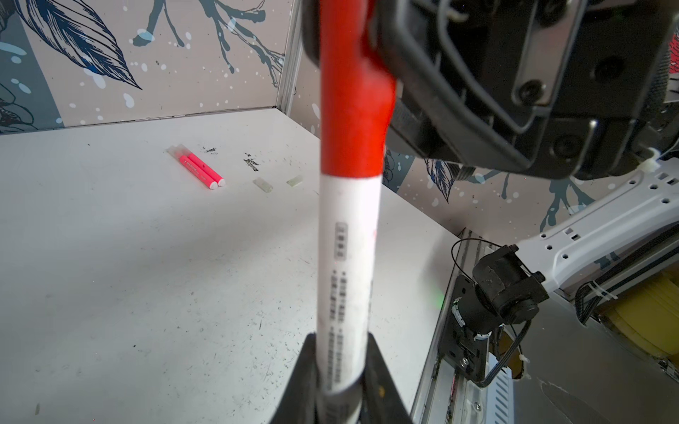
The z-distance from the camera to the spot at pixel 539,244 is 13.0 in.
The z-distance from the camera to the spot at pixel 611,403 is 16.2 in.
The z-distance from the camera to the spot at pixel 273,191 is 20.0 in.
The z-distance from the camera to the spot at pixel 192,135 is 21.6 in.
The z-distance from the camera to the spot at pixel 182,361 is 10.1 in.
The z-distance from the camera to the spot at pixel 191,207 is 16.0 in.
